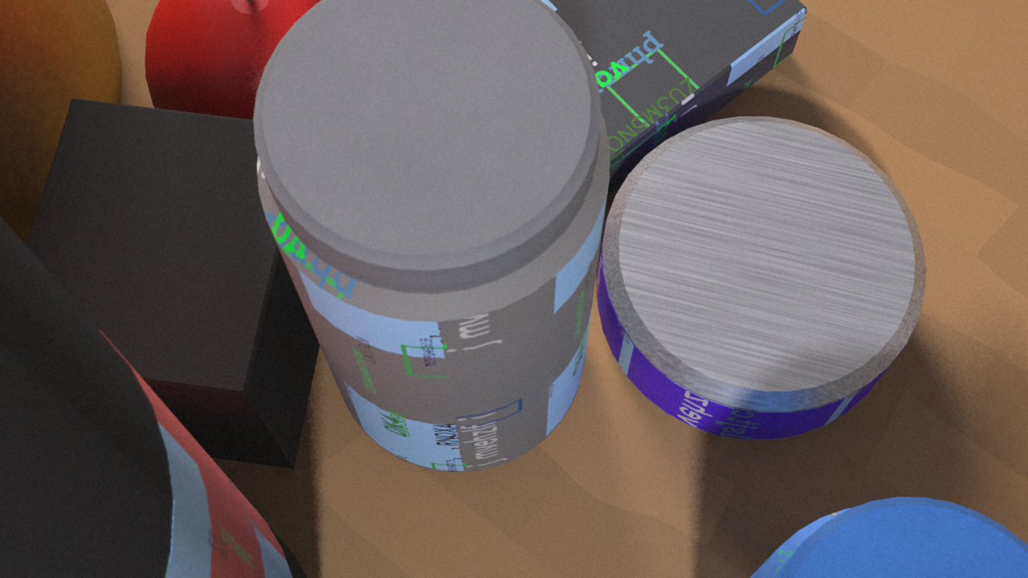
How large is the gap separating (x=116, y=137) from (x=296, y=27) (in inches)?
3.67

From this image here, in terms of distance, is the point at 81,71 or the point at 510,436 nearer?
the point at 510,436

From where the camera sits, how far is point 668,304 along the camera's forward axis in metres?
0.332

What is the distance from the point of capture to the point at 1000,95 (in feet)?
1.294

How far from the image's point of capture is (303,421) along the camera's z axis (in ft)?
1.168

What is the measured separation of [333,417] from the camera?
0.357 metres

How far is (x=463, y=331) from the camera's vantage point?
0.809ft

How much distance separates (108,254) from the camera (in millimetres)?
303

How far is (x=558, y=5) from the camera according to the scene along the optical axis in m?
0.378

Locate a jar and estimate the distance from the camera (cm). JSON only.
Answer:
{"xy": [439, 214], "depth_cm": 22.6}

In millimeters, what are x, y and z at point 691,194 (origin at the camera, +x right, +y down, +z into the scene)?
(47, -25, 343)

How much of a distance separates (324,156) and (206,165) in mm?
90

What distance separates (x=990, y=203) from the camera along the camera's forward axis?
1.249ft

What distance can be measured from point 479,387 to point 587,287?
0.104 feet

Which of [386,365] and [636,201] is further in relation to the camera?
[636,201]

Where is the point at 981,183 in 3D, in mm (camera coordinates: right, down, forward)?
(139, -31, 383)

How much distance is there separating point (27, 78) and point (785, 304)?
7.89 inches

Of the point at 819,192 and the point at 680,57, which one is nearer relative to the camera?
the point at 819,192
